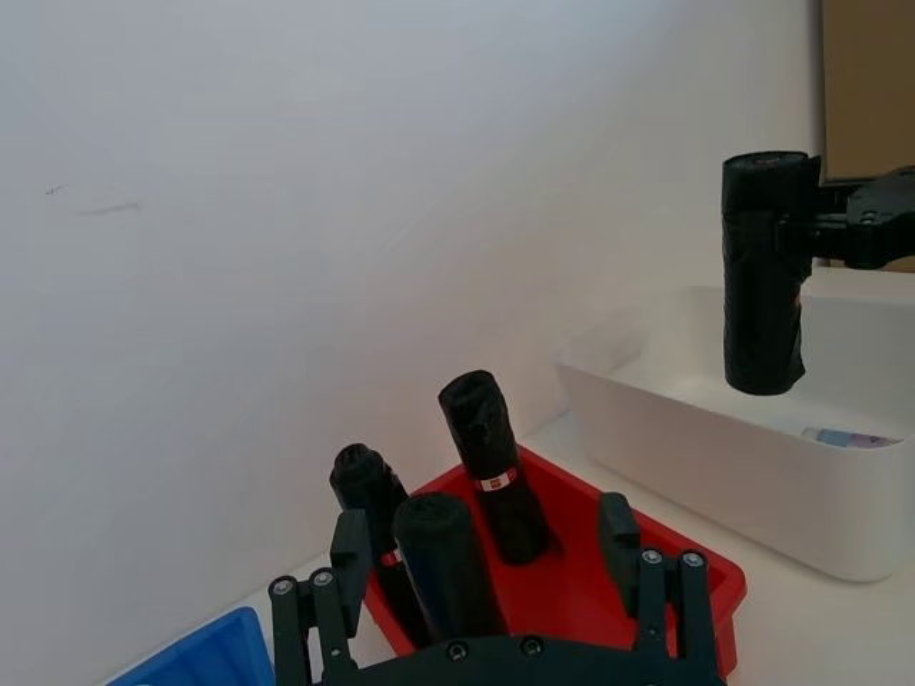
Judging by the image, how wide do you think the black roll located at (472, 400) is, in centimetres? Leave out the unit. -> 3.8
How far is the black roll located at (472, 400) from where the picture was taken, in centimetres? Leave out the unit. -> 39.2
